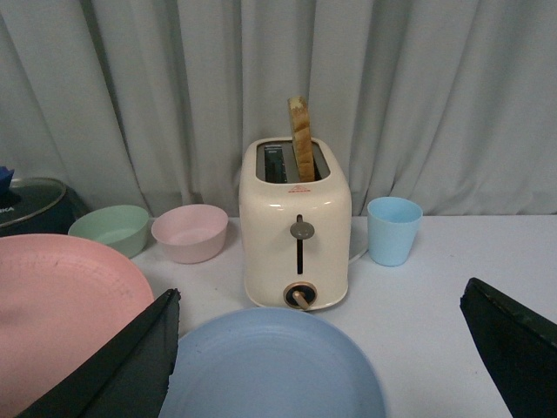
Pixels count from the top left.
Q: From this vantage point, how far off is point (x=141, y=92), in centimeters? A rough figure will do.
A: About 51 cm.
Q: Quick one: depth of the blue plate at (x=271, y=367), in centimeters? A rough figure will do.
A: About 36 cm.
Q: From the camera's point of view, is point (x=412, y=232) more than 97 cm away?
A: No.
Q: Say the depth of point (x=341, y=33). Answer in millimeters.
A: About 446 mm.
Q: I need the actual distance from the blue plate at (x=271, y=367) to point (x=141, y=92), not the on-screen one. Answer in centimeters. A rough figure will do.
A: About 41 cm.
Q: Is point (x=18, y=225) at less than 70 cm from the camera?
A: Yes.
